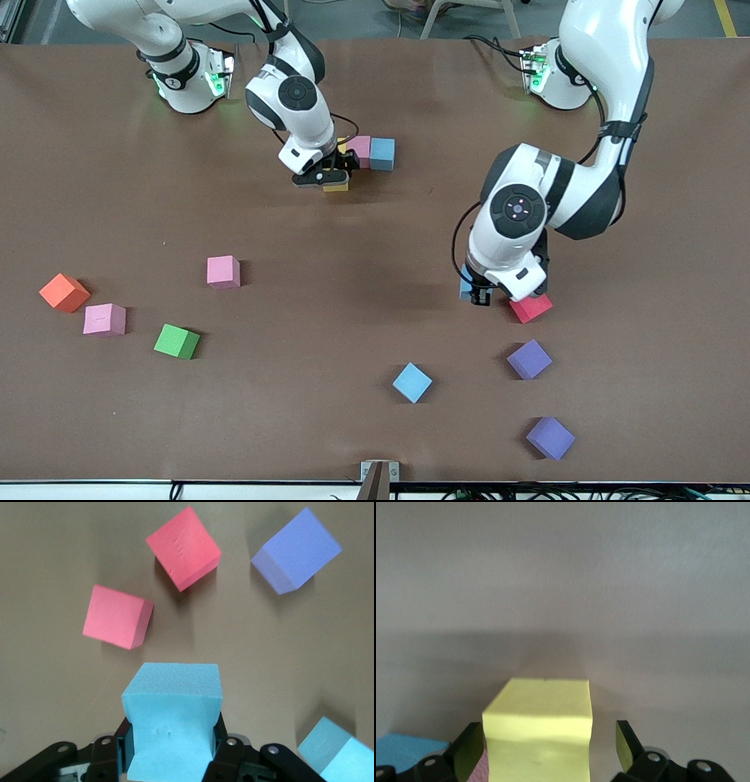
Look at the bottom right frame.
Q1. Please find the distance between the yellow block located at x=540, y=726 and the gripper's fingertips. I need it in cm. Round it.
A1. 5 centimetres

